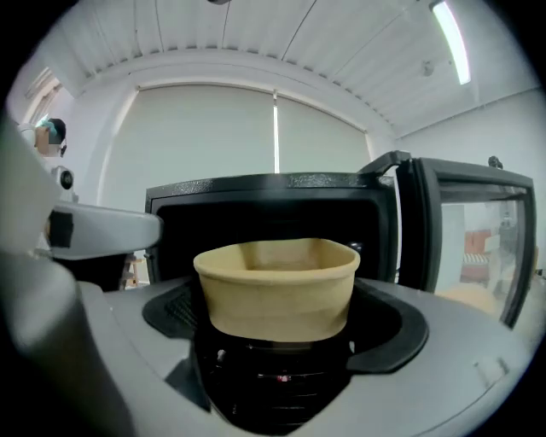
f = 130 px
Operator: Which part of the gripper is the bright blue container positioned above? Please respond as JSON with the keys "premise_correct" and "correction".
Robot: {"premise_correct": false, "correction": "The container is pale yellow, not bright blue; it is positioned above the black jaws of the gripper."}
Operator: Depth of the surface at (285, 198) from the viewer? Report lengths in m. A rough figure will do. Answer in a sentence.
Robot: Seen from the camera, the surface at (285, 198) lies at a depth of 0.15 metres.
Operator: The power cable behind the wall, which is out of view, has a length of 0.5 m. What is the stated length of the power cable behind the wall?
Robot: The stated length of the power cable is 0.5 m.
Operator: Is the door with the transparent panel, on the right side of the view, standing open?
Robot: Yes, the door on the right side is standing open.
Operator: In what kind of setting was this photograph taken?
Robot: The photograph was taken indoors, in a room with pale walls and a white panelled ceiling.
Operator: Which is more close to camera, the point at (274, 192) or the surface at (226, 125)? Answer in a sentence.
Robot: In the comparison between the point at (274, 192) and the surface at (226, 125), the closer to the camera is the point at (274, 192).
